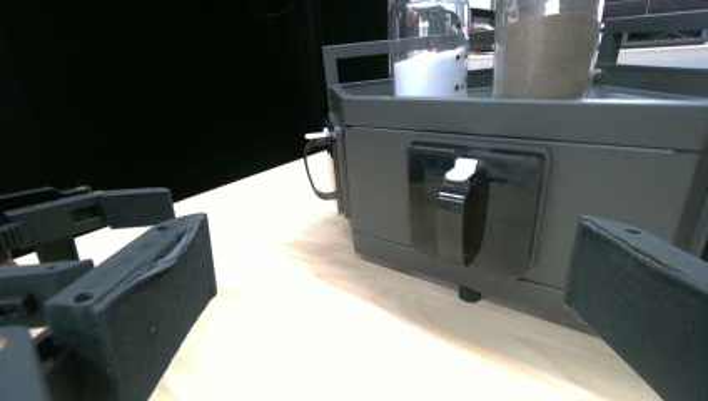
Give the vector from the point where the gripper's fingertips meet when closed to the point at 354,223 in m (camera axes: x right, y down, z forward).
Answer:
(-0.008, 0.012, 0.185)

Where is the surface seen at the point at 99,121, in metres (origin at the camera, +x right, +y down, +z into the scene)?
(-0.740, -0.231, 1.049)

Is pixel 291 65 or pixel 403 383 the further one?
pixel 291 65

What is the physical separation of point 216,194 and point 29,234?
320 mm

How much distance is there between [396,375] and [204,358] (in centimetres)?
11.6

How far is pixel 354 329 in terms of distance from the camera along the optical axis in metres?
0.24

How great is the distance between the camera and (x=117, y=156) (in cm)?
110.6

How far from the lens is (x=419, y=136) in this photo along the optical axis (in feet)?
0.76

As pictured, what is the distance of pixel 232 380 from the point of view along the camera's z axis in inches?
8.00

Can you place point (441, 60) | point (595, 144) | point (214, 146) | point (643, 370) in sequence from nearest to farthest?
point (643, 370) → point (595, 144) → point (441, 60) → point (214, 146)

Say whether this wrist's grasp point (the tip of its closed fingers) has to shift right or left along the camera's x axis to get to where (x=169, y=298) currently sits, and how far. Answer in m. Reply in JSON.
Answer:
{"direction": "left", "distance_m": 0.046}

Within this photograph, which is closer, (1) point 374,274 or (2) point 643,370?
(2) point 643,370

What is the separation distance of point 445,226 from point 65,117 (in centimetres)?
117.2

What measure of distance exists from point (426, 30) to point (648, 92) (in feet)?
0.63

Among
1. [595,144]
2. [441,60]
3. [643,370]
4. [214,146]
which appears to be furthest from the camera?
[214,146]

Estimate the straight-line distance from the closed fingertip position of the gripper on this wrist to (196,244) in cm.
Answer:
5.4

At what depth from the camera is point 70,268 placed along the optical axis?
0.10 meters

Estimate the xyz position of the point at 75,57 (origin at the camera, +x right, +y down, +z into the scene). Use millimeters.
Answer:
(-756, -389, 981)

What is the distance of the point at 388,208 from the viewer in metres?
0.27

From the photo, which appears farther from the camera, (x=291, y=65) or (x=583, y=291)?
(x=291, y=65)

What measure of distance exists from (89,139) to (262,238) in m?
0.97

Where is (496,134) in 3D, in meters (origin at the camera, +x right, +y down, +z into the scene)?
(0.080, -0.037, 0.203)

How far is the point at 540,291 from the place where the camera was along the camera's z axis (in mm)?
220

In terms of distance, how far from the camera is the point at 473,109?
20.7 cm

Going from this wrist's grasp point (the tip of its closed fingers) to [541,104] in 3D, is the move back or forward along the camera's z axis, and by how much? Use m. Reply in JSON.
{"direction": "forward", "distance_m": 0.072}

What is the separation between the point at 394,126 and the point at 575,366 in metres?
0.17

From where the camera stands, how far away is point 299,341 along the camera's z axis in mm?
228
